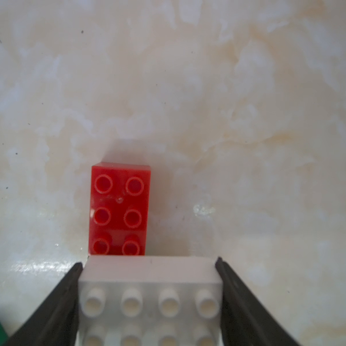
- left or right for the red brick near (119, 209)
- From the hand's current position, the red brick near (119, 209) is to the left.
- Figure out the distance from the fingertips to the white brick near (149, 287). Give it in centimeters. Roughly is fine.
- From the end effector fingertips to the white brick near (149, 287) it is 2 cm.
